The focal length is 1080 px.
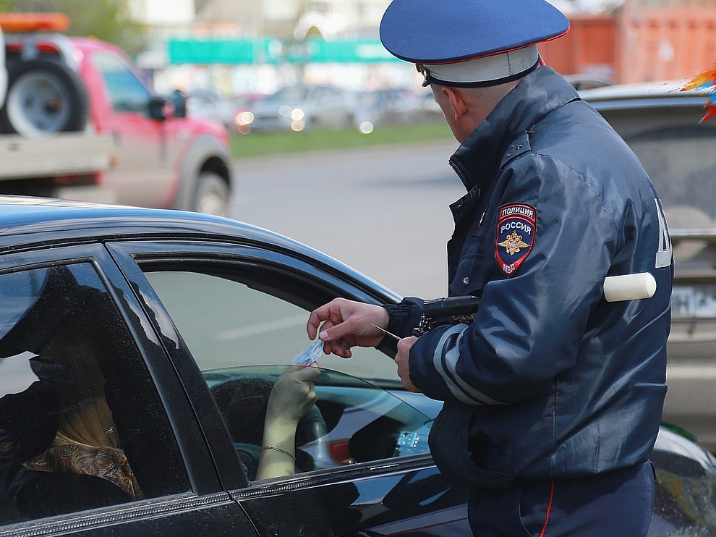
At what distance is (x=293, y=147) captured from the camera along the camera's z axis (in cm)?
2683

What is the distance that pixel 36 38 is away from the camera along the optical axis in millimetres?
10143

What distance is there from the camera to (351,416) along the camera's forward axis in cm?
251

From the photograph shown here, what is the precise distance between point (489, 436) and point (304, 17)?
71636mm

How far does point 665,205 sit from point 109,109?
24.8ft

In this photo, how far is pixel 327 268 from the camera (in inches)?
98.6

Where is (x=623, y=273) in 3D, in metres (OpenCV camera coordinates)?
(0.49, 0.01, 2.00)

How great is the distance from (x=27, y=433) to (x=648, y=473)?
1.20 meters

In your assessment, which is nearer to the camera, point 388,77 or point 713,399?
point 713,399

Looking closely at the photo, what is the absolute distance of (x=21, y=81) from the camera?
981cm

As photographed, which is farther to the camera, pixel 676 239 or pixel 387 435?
pixel 676 239

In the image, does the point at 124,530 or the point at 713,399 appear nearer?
the point at 124,530

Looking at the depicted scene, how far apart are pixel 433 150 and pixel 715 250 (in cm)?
2366

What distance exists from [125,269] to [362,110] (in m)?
37.5

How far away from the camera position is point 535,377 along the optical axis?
6.18 ft

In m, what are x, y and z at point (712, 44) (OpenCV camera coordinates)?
(4.88, -3.08, 14.84)

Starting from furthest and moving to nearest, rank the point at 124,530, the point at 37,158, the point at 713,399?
the point at 37,158
the point at 713,399
the point at 124,530

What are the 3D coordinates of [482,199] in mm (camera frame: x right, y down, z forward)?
(242, -135, 2113)

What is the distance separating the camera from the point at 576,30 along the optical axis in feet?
55.3

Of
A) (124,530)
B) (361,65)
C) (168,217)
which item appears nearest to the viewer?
(124,530)

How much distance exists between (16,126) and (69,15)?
28.6 metres

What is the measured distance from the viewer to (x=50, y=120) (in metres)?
9.96

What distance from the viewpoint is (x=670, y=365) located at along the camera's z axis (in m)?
4.31
